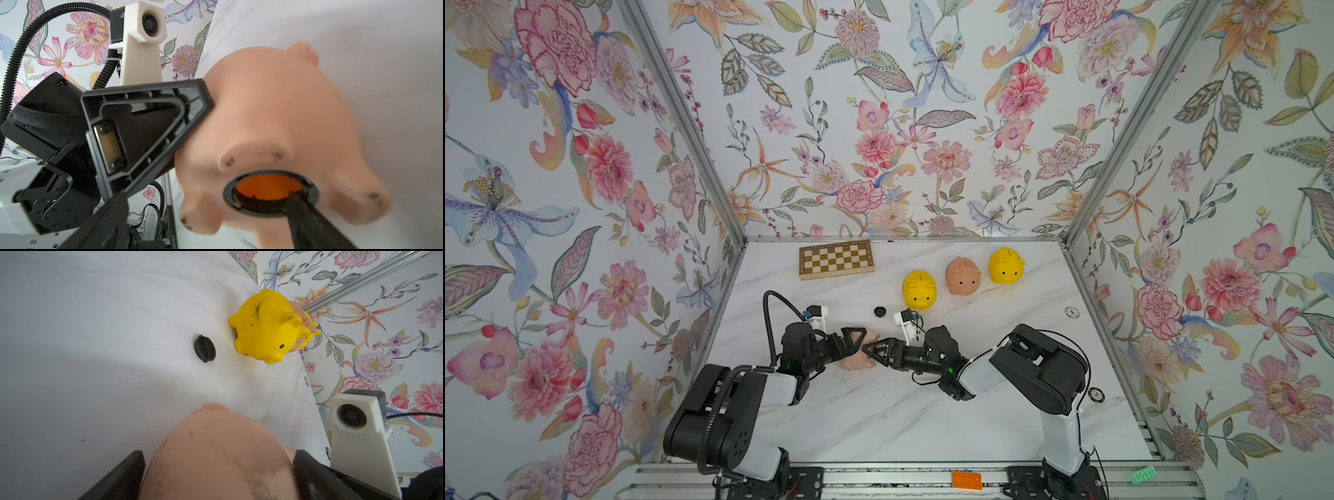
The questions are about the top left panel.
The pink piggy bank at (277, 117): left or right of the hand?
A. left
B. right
B.
